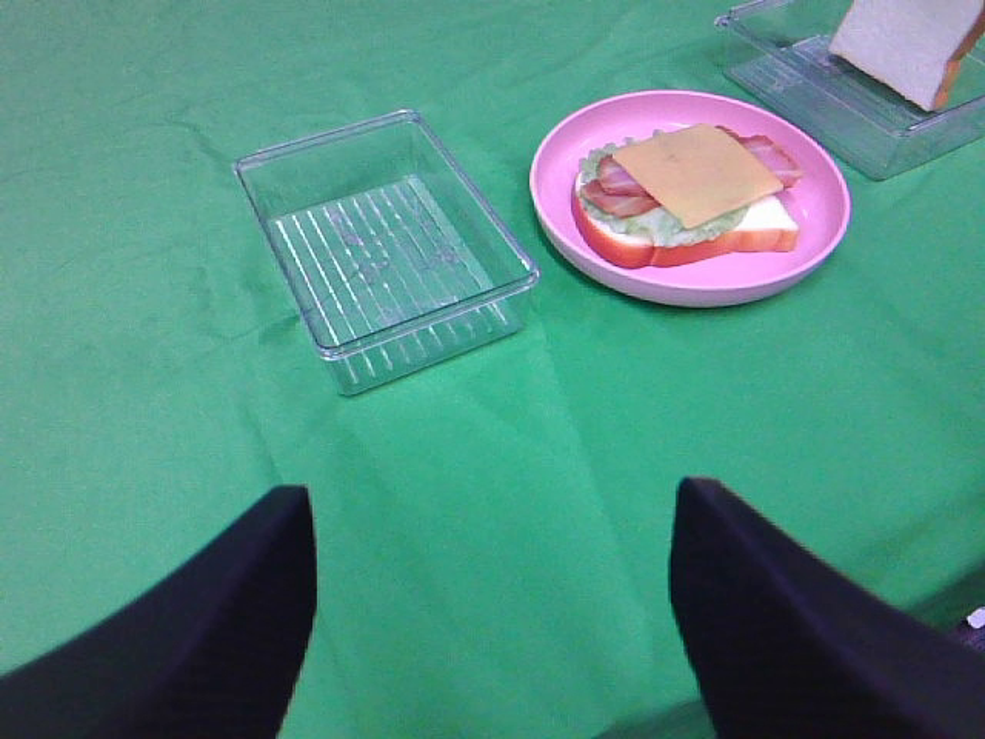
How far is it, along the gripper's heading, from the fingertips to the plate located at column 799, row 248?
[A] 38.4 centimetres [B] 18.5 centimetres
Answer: A
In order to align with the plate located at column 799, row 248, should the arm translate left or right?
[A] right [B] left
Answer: A
